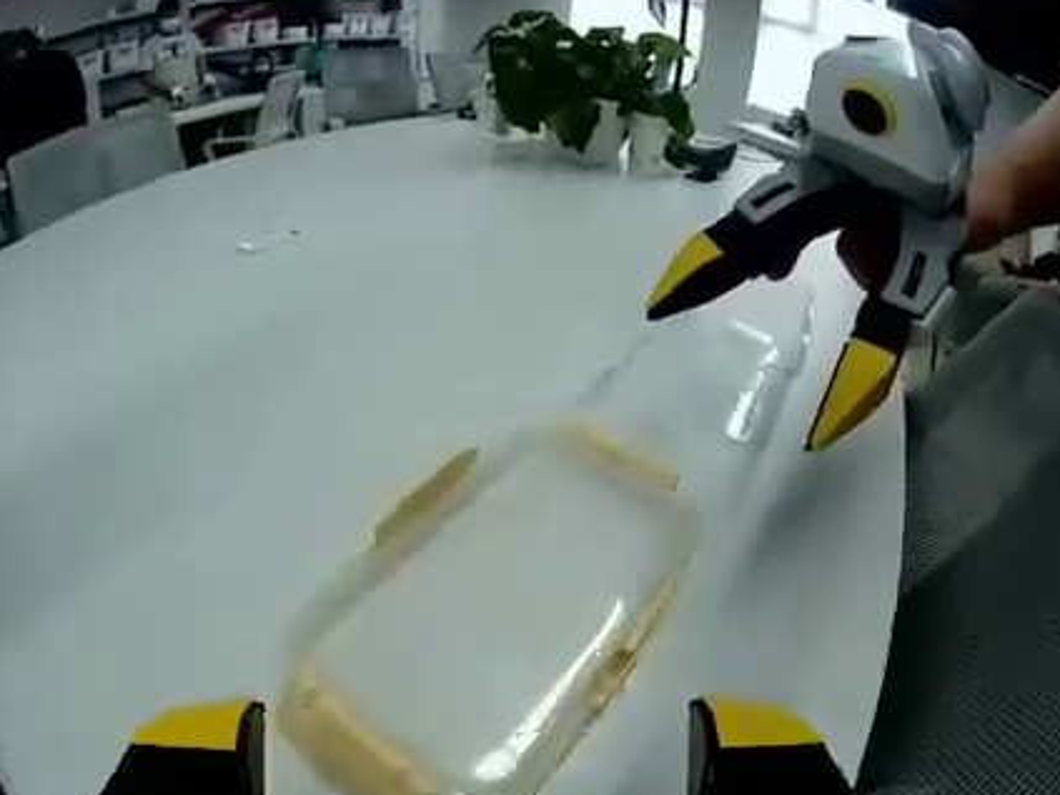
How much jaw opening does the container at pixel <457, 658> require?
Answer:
11.1 centimetres
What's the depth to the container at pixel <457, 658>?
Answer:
18.6 centimetres
